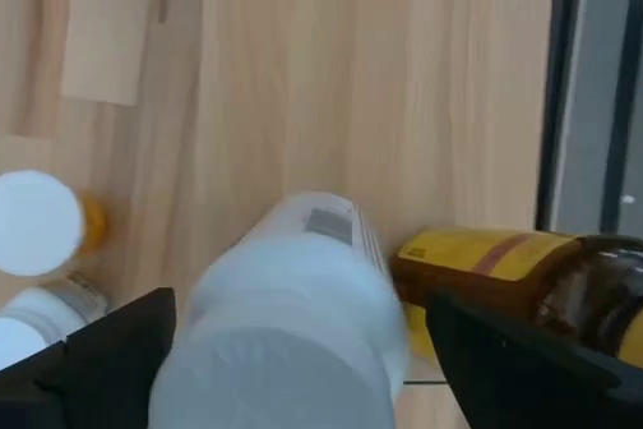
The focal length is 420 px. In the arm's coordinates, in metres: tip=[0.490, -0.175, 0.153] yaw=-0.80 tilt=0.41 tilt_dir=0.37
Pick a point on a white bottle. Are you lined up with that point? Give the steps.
White bottle: pixel (288, 345)
Where the gripper would land: (307, 303)
Gap right in the image ≈ -0.013 m
Gap up in the image ≈ -0.001 m
Image right, in the arm's axes = (cos(yaw), sin(yaw)) = (cos(-0.80), sin(-0.80)) = (0.697, -0.717)
Image up, in the arm's axes = (-sin(yaw), cos(yaw)) = (0.717, 0.697)
Move = gap right · image right + gap up · image up = -0.013 · (0.697, -0.717) + (-0.001) · (0.717, 0.697) = (-0.010, 0.009) m
Target = tip + move = (0.490, -0.175) + (-0.010, 0.009) = (0.480, -0.166) m
Distance to move = √((-0.010)² + 0.009²) = 0.013 m
Lined up (within 0.02 m)? 0.013 < 0.02, so yes
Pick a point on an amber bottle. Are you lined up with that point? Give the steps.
Amber bottle: pixel (524, 276)
Where the gripper would land: (307, 303)
Gap right in the image ≈ 0.078 m
Gap up in the image ≈ 0.005 m
Image right, in the arm's axes = (cos(yaw), sin(yaw)) = (cos(-0.80), sin(-0.80)) = (0.697, -0.717)
Image up, in the arm's axes = (-sin(yaw), cos(yaw)) = (0.717, 0.697)
Move = gap right · image right + gap up · image up = 0.078 · (0.697, -0.717) + 0.005 · (0.717, 0.697) = (0.058, -0.052) m
Target = tip + move = (0.490, -0.175) + (0.058, -0.052) = (0.548, -0.227) m
Distance to move = √(0.058² + (-0.052)²) = 0.078 m
Lined up (within 0.02 m)? 0.078 ≥ 0.02, so no
